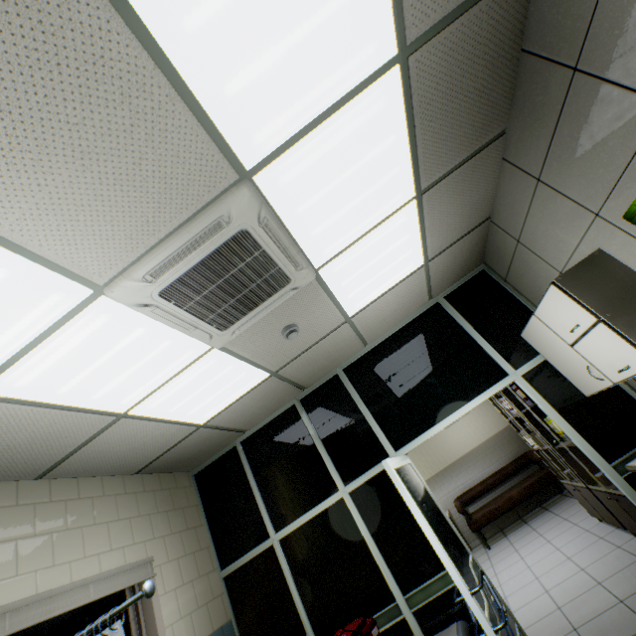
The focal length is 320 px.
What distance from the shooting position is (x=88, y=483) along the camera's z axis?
3.13 meters

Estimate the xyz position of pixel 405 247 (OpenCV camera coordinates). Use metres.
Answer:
(0.81, -0.64, 2.92)

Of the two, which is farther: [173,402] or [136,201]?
[173,402]

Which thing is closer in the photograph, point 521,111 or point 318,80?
point 318,80

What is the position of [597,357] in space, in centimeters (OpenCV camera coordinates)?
(217, 30, 247)

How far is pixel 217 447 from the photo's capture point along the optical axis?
422cm

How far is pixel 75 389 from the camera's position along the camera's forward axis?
7.16 feet

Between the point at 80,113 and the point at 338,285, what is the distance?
202cm

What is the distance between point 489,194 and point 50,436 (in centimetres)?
420

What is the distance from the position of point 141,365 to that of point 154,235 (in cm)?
112

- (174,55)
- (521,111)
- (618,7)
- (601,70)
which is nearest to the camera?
(174,55)

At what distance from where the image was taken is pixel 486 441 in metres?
7.84

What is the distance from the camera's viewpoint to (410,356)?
3.97 m

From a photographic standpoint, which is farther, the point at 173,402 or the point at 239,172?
the point at 173,402

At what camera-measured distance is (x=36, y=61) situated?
3.40 feet

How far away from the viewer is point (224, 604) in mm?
3568

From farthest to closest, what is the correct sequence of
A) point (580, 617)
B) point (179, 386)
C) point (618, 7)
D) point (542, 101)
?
1. point (580, 617)
2. point (179, 386)
3. point (542, 101)
4. point (618, 7)

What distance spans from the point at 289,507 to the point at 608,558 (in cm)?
374

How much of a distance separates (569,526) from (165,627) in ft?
19.4

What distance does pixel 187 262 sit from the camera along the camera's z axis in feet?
5.90

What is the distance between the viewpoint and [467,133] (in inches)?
88.0

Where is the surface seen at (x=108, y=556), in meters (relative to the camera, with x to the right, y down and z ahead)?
(-1.89, 2.16, 2.87)

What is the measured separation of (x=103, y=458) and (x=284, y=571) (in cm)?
229
